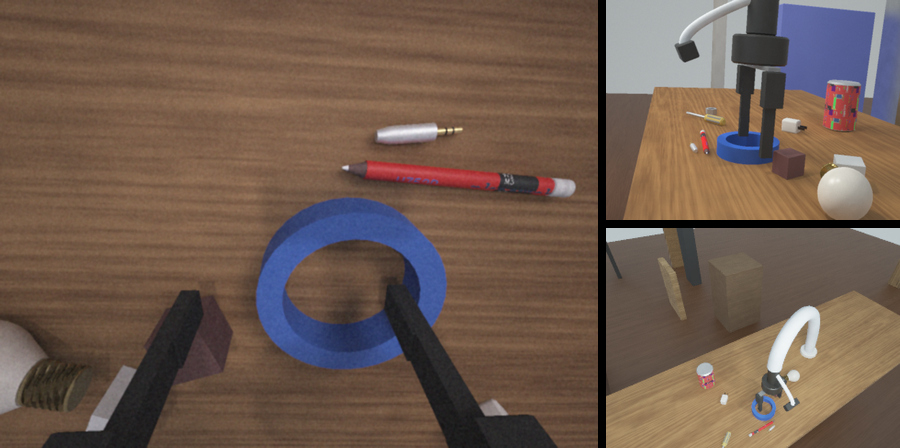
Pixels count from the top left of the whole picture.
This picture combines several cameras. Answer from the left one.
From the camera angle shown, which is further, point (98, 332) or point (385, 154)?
point (98, 332)

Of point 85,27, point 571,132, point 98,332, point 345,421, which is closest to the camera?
point 85,27

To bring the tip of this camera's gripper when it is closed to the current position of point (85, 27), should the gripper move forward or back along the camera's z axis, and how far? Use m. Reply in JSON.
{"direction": "back", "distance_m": 0.031}

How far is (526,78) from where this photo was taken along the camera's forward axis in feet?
0.459

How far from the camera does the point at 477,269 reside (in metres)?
0.182

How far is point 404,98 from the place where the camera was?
0.466 feet

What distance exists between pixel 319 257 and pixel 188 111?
107 mm

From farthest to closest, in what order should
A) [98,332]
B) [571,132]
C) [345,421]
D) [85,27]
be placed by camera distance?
[345,421] > [98,332] > [571,132] > [85,27]

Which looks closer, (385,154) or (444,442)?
(385,154)

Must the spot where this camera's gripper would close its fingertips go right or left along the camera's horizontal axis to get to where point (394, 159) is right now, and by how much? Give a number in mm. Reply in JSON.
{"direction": "right", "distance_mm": 53}

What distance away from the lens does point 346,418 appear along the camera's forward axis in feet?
0.774

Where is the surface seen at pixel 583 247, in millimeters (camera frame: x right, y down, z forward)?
(175, 15, 178)

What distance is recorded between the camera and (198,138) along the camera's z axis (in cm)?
14.7

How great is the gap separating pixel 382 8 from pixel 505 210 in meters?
0.126

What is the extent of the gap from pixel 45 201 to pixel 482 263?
0.256 meters

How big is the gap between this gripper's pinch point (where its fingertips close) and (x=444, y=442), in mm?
217

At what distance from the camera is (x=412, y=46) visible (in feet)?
0.437

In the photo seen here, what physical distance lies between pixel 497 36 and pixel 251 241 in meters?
0.158

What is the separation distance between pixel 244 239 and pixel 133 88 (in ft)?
0.303

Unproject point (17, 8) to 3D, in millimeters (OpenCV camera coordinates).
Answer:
(-121, -92, 124)

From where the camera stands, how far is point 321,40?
0.131 m

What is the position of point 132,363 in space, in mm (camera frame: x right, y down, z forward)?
(-119, 99, 206)

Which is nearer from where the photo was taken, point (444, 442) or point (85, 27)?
point (85, 27)

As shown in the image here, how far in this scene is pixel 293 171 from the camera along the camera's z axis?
0.155 meters

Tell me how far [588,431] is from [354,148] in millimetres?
327

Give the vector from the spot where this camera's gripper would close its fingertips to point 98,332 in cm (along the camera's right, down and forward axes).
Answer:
(-13.2, 3.2, 3.7)

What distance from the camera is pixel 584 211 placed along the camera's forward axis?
168 mm
